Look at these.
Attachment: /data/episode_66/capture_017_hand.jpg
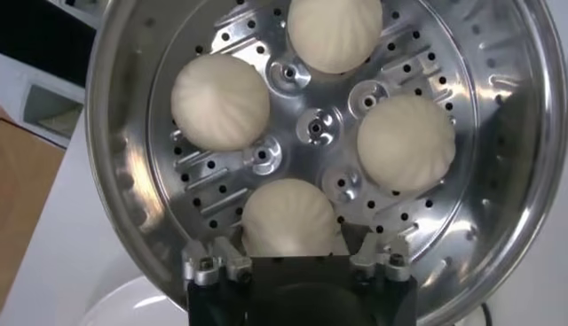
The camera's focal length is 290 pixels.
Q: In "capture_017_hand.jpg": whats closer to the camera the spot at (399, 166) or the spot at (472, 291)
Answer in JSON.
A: {"value": "spot at (472, 291)"}
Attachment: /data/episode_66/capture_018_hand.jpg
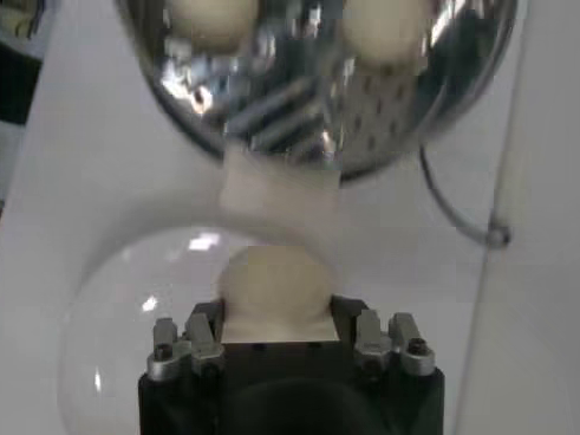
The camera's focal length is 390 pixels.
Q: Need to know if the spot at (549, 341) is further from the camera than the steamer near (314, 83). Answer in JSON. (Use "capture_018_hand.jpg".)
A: {"value": true}
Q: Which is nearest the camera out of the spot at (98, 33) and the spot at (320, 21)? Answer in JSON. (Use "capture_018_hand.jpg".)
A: {"value": "spot at (320, 21)"}
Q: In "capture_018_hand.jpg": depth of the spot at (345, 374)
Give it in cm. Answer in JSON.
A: {"value_cm": 15.1}
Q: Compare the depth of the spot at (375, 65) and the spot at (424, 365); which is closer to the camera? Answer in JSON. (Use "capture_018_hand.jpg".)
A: {"value": "spot at (424, 365)"}
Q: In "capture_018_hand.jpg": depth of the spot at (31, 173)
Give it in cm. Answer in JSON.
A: {"value_cm": 44.2}
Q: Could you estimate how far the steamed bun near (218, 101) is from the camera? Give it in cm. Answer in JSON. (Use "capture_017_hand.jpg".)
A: {"value_cm": 20.8}
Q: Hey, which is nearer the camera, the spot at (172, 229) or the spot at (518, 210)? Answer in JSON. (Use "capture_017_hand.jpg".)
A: {"value": "spot at (518, 210)"}
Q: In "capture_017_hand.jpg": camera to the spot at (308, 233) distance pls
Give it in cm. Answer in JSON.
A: {"value_cm": 23.0}
